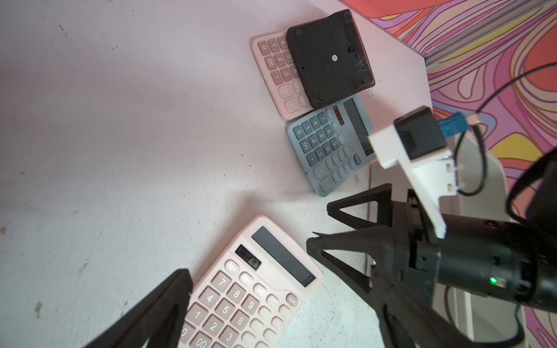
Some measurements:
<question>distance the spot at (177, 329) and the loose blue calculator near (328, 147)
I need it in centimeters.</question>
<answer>27.5 cm</answer>
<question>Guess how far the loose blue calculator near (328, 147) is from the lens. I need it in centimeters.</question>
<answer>31.0 cm</answer>
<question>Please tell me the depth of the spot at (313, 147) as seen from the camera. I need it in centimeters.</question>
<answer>29.9 cm</answer>
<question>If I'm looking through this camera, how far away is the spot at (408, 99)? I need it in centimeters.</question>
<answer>51.9 cm</answer>
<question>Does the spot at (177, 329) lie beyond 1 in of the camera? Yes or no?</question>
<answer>Yes</answer>
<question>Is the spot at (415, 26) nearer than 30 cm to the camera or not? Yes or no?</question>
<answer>No</answer>
